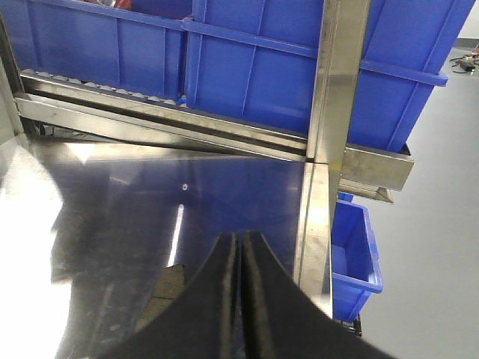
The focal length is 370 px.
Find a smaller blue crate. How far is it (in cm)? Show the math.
Pixel: (355, 257)
Endpoints: (355, 204), (358, 314)
Span in the image = √((358 - 355)² + (314 - 204)²) = 110 px
Real span ≈ 37.3 cm
Distance = focal length · real span / span in the image = 370 · 37.3 / 110 = 125.5 cm
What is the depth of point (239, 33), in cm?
65.2
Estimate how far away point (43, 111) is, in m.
0.722
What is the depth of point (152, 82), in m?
0.790
